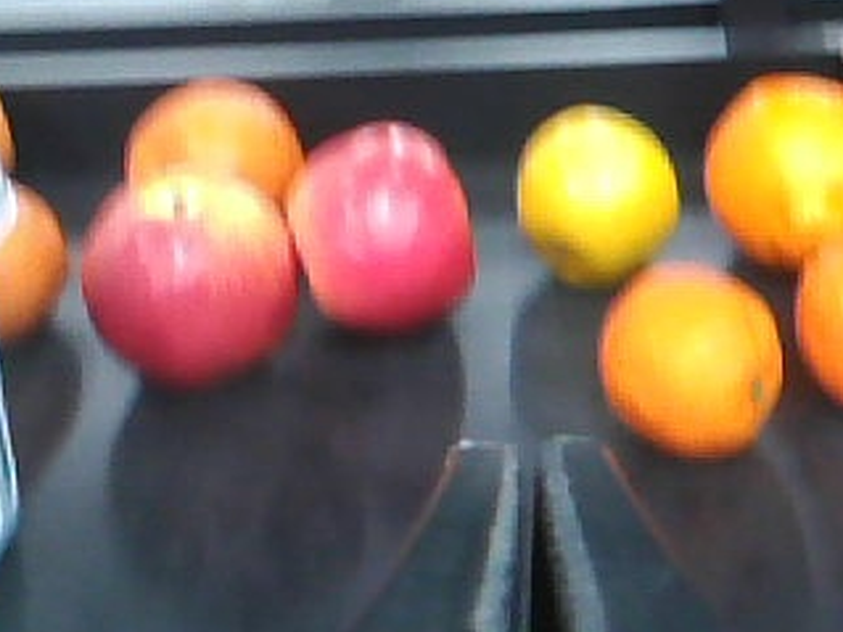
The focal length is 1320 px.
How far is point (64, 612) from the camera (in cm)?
48.0
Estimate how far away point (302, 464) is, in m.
0.553
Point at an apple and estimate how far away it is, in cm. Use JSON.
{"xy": [376, 207], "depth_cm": 58.9}
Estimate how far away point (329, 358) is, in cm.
62.3
